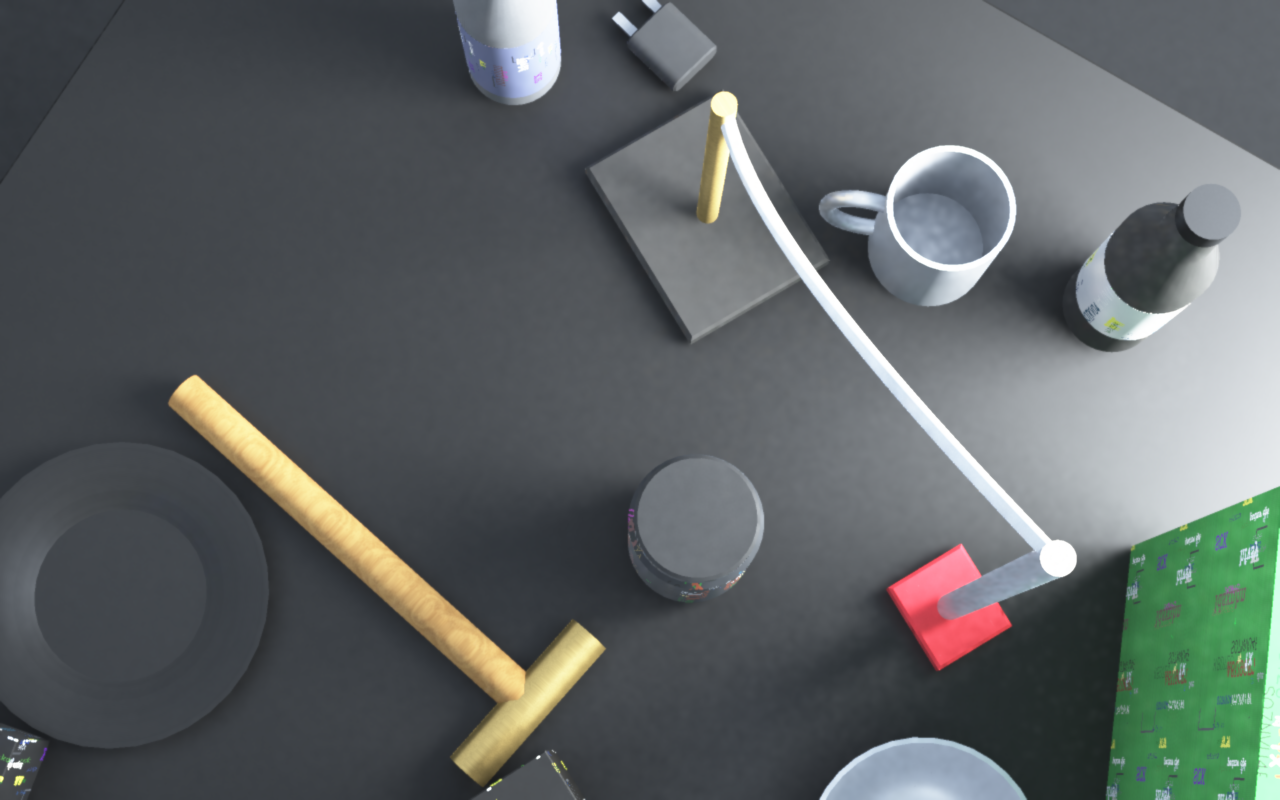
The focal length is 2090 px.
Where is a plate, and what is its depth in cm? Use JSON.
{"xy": [125, 594], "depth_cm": 127.6}
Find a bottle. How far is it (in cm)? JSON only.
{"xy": [1149, 269], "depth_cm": 115.3}
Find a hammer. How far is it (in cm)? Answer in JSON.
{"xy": [402, 589], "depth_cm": 125.6}
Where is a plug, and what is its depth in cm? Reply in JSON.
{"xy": [668, 44], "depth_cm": 132.2}
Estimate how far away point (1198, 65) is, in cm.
202.4
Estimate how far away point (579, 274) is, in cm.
131.6
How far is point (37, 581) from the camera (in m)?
1.28
